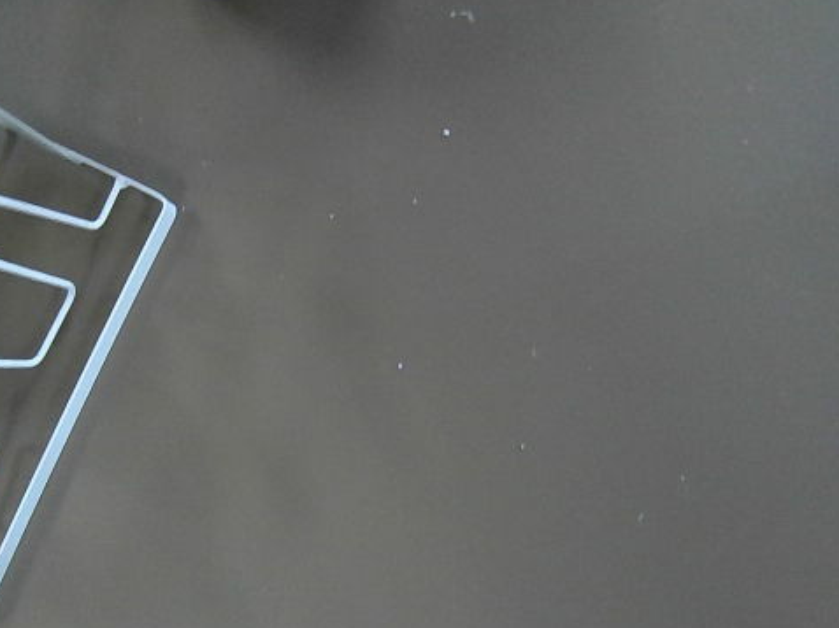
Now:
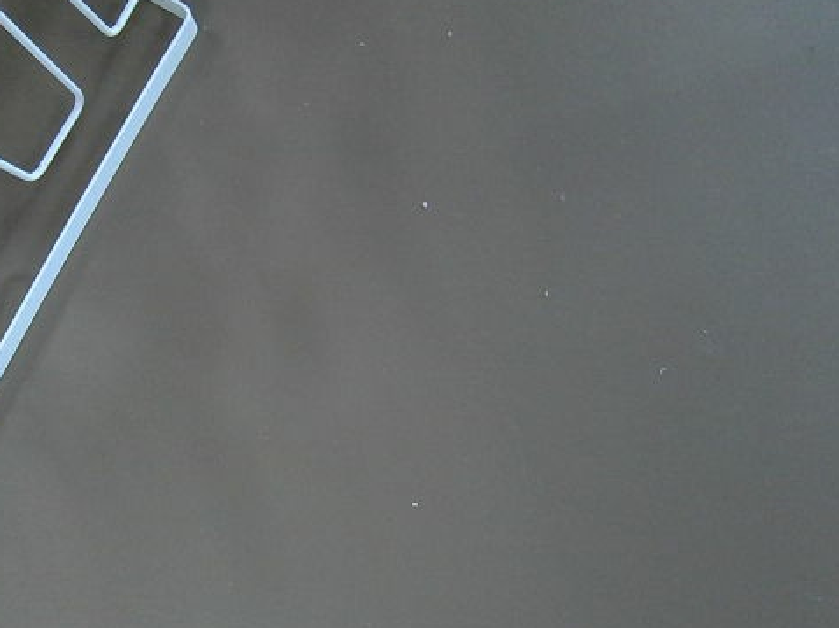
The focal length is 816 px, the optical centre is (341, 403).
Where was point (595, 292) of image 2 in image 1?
[569, 444]
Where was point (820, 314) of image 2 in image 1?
[797, 458]
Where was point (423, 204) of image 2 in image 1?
[398, 365]
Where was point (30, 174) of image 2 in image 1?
[31, 361]
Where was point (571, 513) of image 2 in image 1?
out of view
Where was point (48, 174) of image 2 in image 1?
[47, 359]
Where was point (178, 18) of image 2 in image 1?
[158, 201]
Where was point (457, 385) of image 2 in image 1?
[439, 538]
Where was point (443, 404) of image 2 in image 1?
[426, 557]
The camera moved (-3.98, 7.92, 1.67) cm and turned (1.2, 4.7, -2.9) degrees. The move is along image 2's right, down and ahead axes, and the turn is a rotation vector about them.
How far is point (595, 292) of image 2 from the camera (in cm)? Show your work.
Match in image 1: (569, 444)
Lens distortion: small
With the camera's turn undone = (569, 444) rotated by (-1.2, -4.7, 2.9) degrees = (496, 470)
Shift in y = 470 - 292 = 178 px
Pixels from centre = 470 - 403 = 67 px
Depth = (focal length * move down - pixels from centre * move ahead) / shift = (816 * 7.92 - 67 * 1.67) / 178 = (6462.72 - 111.89) / 178 = 6350.83 / 178 = 35.7 cm
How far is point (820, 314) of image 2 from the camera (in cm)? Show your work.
Match in image 1: (797, 458)
Lens distortion: small
With the camera's turn undone = (797, 458) rotated by (-1.2, -4.7, 2.9) degrees = (710, 493)
Shift in y = 493 - 314 = 179 px
Pixels from centre = 493 - 403 = 90 px
Depth = (focal length * move down - pixels from centre * move ahead) / shift = (816 * 7.92 - 90 * 1.67) / 179 = (6462.72 - 150.3) / 179 = 6312.42 / 179 = 35.3 cm
